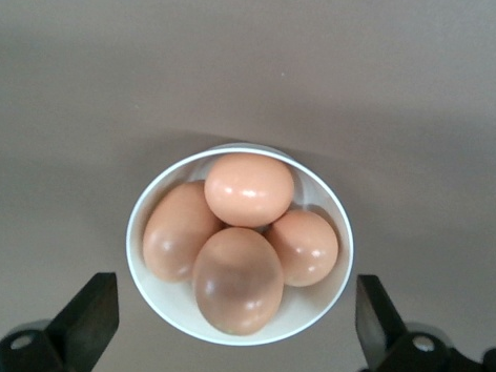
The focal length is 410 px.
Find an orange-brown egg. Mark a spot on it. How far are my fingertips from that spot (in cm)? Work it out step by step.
Where the fingertips would meet: pixel (240, 283), depth: about 16.4 cm
Orange-brown egg: pixel (303, 239), depth: about 21.3 cm
Forward = object depth - fingertip depth = 21.3 - 16.4 = 4.9 cm
Right of the fingertips: about 3.0 cm
Down from the fingertips: about -0.5 cm
Straight-line distance = sqrt(forward^2 + right^2 + down^2) = sqrt(4.9^2 + 3.0^2 + (-0.5)^2) = 5.8 cm
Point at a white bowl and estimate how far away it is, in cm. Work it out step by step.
Pixel: (305, 306)
Edges: (136, 285), (342, 208)
Apparent size = sqrt((342 - 136)^2 + (285 - 208)^2) = 220 px
Physical size: about 11.8 cm
Distance = focal length * physical size / apparent size = 410 * 11.8 / 220 = 22.0 cm
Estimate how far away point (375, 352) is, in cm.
12.1
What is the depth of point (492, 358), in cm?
9.7
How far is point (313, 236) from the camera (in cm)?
21.4
